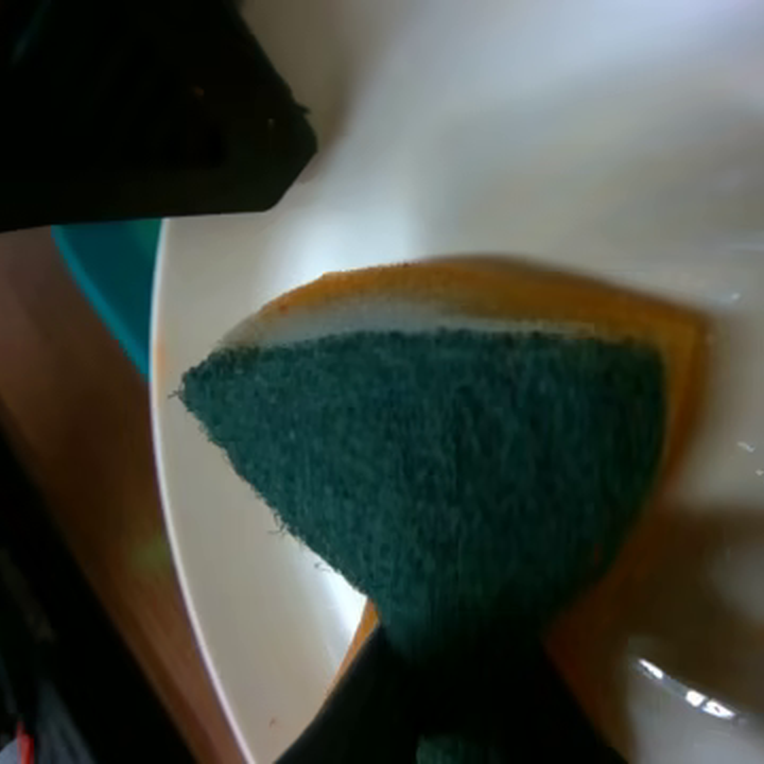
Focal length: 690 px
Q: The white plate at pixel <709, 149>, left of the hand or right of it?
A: Easy: right.
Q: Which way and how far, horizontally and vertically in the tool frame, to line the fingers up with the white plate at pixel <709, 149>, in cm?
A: It's 3.1 cm right and 6.2 cm up in the gripper's frame.
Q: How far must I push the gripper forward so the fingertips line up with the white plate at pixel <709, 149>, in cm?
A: That'd be 1.5 cm.
